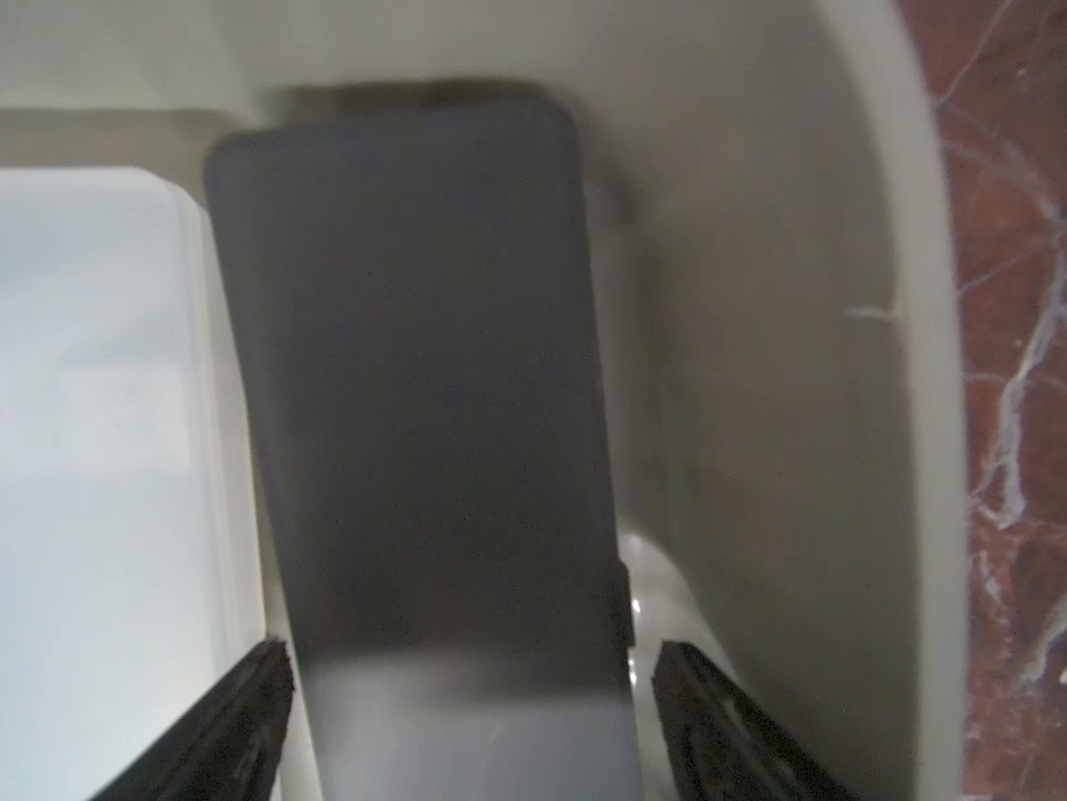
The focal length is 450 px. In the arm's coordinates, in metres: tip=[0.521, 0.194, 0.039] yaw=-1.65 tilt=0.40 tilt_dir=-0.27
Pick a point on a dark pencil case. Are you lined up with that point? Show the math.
Dark pencil case: at (422, 388)
Where the gripper would land: (476, 659)
Error right in the picture: about -0.010 m
Error up in the picture: about 0.053 m
Picture right, in the arm's axes = (cos(yaw), sin(yaw)) = (cos(-1.65), sin(-1.65)) = (-0.079, -0.997)
Picture up, in the arm's axes = (-sin(yaw), cos(yaw)) = (0.997, -0.079)
Move = error right * picture right + error up * picture up = -0.010 * (-0.079, -0.997) + 0.053 * (0.997, -0.079) = (0.054, 0.006) m
Target = tip + move = (0.521, 0.194) + (0.054, 0.006) = (0.575, 0.200) m
Length of the move = sqrt(0.054^2 + 0.006^2) = 0.054 m
Lined up (within 0.02 m)? 0.054 >= 0.02, so no
